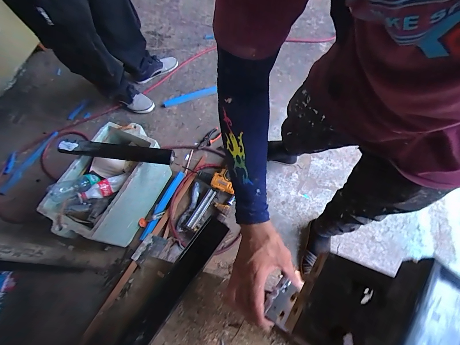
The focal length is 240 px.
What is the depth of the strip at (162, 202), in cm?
111.5
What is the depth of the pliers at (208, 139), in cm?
125.5
